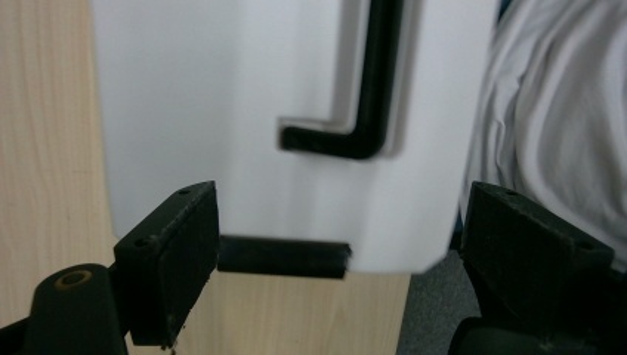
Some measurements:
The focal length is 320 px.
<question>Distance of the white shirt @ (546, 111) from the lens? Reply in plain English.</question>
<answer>About 29 cm from the camera.</answer>
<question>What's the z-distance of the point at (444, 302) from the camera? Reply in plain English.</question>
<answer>Maybe 103 cm.</answer>
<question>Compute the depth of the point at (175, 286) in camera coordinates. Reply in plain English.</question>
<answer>It's about 7 cm away.</answer>
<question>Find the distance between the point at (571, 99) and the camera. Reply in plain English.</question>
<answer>Depth: 28 cm.</answer>
